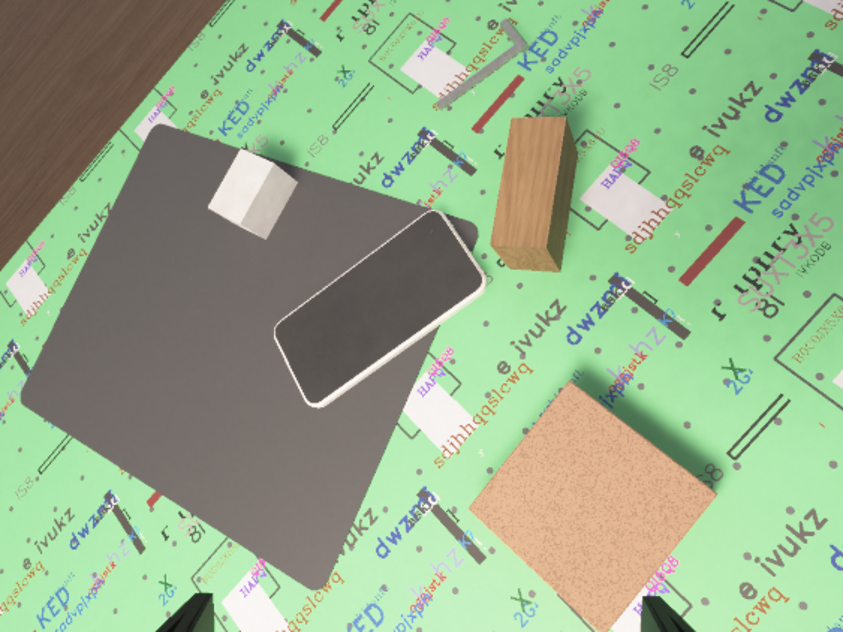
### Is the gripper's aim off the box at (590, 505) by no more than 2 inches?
no

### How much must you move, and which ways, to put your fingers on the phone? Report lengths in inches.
1.4 left, 0.9 up, 12.3 forward

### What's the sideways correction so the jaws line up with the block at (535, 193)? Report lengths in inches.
2.5 right

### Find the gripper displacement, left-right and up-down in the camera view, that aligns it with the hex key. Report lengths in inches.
1.7 right, 7.4 up

